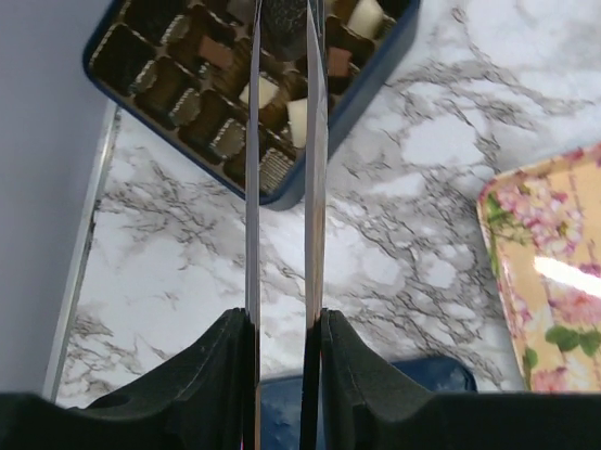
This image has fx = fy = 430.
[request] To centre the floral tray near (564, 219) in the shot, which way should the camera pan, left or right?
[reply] right
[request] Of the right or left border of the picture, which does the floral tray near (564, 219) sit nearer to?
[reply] right
